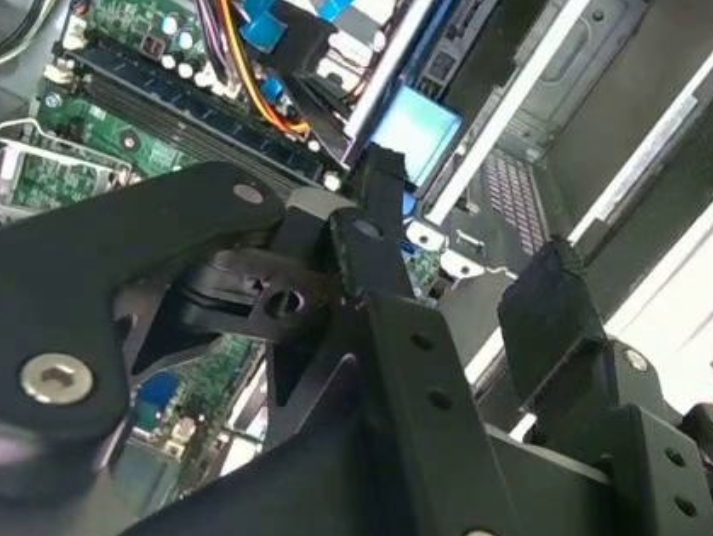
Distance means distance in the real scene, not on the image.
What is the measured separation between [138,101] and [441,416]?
0.323 m

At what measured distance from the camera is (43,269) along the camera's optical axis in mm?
77

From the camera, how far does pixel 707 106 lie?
0.598 feet

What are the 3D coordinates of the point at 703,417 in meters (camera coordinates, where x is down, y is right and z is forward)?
(0.026, 0.059, 0.110)

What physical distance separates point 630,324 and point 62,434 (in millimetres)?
405

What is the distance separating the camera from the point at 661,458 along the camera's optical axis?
0.086 m

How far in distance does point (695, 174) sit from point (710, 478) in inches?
4.38

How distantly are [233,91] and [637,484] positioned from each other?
0.292 m

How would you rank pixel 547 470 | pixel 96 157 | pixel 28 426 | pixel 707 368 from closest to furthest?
1. pixel 28 426
2. pixel 547 470
3. pixel 96 157
4. pixel 707 368

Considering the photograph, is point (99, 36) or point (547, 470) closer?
point (547, 470)

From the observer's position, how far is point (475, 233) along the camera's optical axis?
241mm

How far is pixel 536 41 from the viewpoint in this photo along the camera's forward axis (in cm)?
19.6

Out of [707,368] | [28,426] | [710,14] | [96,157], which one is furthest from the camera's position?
[707,368]

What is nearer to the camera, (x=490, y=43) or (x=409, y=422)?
(x=409, y=422)

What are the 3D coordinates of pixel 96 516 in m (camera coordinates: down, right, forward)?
(0.024, -0.025, 0.066)

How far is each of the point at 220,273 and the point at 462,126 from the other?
0.130 m

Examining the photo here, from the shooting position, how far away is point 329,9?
28.0 centimetres

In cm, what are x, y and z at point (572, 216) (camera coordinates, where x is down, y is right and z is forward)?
(-2.1, 9.0, 27.5)

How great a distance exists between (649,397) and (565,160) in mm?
229

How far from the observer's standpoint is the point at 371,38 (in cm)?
35.0

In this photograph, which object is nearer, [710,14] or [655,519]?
[655,519]

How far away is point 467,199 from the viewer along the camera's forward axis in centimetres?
25.9

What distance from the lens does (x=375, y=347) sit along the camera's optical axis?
3.25 inches
